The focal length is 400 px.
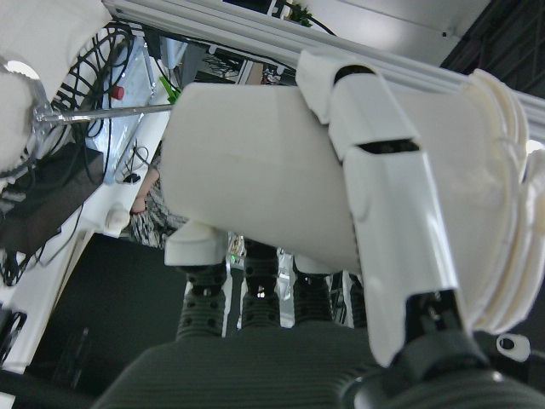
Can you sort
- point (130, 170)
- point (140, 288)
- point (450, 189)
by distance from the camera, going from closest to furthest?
point (450, 189)
point (140, 288)
point (130, 170)

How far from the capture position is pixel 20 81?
47.2 cm

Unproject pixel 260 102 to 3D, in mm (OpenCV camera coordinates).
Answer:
(-4, -30, 114)

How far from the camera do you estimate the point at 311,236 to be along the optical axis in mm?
112

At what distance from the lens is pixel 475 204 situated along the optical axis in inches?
3.69

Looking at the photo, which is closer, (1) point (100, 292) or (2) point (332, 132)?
(2) point (332, 132)

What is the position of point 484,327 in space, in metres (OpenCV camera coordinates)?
(0.055, 0.031, 0.103)

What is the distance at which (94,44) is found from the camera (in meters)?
0.618

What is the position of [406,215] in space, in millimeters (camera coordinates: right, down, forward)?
(24, 1, 70)

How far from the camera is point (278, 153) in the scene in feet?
0.351

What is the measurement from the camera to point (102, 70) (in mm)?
662

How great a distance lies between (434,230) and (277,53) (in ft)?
1.847

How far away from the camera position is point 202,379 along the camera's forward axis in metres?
0.087

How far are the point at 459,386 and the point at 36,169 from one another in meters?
0.661

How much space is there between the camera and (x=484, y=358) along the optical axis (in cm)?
6.6

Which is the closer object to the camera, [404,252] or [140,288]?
[404,252]

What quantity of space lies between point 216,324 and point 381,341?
0.289ft

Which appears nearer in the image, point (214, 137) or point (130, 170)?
point (214, 137)

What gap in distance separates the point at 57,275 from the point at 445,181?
0.913 meters

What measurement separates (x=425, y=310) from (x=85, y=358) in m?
0.690

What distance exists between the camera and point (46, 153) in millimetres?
597

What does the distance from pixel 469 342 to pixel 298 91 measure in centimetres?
7.5

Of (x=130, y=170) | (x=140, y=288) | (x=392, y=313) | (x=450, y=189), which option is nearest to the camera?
(x=392, y=313)
